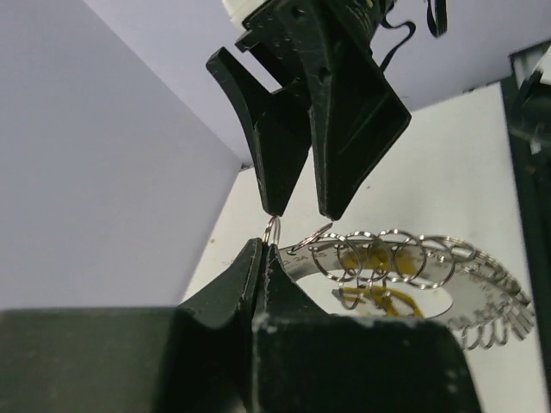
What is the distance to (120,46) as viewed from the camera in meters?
0.848

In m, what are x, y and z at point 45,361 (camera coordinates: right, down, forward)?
(-0.021, 0.014, 0.031)

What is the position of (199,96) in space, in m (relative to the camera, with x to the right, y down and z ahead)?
(-0.208, -0.318, 0.944)

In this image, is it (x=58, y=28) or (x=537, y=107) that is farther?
(x=58, y=28)

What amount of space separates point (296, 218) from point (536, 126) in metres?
0.459

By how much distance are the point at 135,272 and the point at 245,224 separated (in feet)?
0.929

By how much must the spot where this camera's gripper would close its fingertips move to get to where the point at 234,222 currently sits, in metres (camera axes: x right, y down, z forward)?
(-0.099, 0.015, 0.751)

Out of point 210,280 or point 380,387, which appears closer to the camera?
point 380,387

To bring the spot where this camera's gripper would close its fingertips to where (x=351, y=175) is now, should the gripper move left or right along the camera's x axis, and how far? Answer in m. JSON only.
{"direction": "right", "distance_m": 0.052}

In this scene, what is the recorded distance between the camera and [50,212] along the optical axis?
0.662 metres

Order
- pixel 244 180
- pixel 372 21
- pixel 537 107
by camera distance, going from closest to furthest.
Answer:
1. pixel 372 21
2. pixel 537 107
3. pixel 244 180

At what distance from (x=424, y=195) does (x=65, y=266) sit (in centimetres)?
69.0

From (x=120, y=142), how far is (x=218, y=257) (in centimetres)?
36.3

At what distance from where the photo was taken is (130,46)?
34.21 inches

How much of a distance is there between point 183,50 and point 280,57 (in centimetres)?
72.8

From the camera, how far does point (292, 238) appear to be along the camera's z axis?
0.720 m

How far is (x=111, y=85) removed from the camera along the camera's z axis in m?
0.809

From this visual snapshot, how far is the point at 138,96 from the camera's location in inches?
33.84

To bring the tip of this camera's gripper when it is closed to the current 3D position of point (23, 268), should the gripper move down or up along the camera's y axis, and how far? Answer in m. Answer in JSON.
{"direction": "down", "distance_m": 0.090}

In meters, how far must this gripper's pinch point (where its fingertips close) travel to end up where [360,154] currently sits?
0.094

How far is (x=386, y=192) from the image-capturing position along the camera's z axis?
2.084ft

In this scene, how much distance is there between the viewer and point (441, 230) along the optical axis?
0.518m

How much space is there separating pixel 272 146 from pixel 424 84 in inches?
25.01

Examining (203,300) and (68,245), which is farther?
(68,245)

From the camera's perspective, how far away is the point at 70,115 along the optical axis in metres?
0.722

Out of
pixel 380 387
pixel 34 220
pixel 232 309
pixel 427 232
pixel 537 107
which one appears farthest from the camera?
pixel 34 220

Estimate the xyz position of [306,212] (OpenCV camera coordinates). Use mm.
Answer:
(71, 6, 743)
